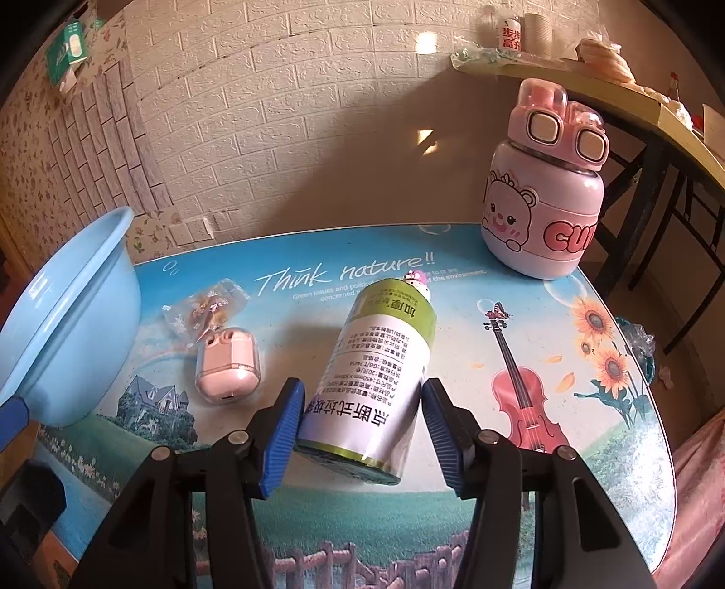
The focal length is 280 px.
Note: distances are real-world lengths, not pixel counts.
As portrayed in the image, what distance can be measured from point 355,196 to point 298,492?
772 mm

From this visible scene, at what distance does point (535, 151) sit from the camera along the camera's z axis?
142 millimetres

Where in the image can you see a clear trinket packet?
(208,308)

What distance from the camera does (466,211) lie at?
0.79 metres

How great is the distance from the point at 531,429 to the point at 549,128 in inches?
7.29

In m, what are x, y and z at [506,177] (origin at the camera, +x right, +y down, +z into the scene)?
(0.105, -0.098, 0.166)

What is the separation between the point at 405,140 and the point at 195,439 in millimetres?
756

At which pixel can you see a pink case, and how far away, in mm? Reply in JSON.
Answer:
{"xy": [229, 362], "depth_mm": 140}

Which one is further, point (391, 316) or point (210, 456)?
point (391, 316)

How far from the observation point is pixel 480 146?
62.2cm

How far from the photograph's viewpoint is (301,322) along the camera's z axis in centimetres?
19.3

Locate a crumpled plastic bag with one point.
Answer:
(639, 340)

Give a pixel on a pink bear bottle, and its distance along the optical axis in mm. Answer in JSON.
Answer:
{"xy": [543, 217], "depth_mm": 160}

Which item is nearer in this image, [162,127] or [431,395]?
[431,395]

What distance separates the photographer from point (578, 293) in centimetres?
19.2

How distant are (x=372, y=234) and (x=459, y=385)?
0.17 metres

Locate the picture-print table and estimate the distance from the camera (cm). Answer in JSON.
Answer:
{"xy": [408, 521], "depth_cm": 10.2}

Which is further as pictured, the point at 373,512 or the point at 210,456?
the point at 373,512

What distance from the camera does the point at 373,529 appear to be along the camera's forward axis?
0.330 feet

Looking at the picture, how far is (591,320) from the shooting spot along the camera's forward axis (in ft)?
0.56

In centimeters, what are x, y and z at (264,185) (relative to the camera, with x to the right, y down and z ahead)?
(-28.9, -36.7, 71.7)

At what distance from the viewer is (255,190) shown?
72.6cm

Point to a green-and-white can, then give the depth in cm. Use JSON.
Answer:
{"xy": [376, 371], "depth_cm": 10.5}
